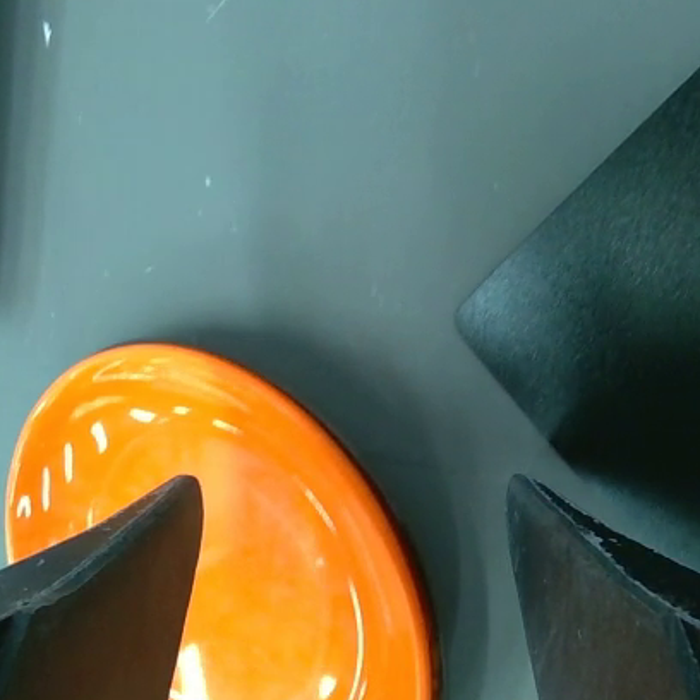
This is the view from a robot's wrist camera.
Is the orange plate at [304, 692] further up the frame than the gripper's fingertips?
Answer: No.
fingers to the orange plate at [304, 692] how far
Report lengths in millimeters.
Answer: My estimate: 75 mm.
